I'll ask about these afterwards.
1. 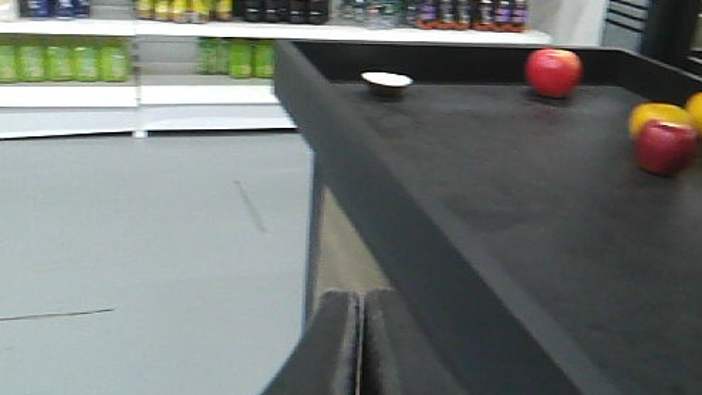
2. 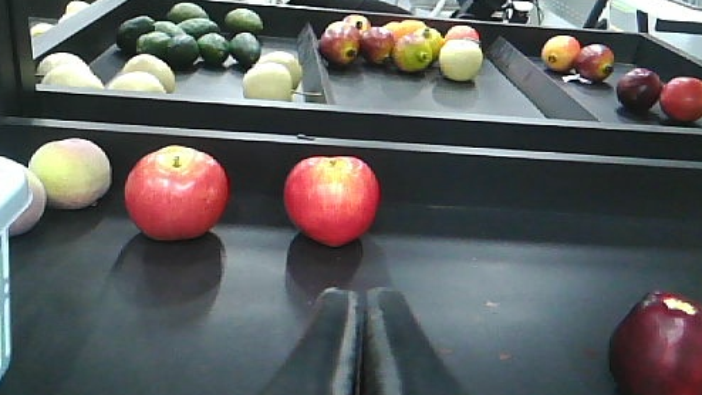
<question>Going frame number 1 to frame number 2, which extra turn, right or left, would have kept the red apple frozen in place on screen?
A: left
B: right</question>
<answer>A: left</answer>
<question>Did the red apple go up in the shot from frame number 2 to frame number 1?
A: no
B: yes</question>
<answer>B: yes</answer>
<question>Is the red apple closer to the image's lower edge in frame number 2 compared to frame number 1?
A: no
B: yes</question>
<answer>B: yes</answer>
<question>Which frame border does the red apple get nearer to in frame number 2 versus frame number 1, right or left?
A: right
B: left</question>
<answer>B: left</answer>
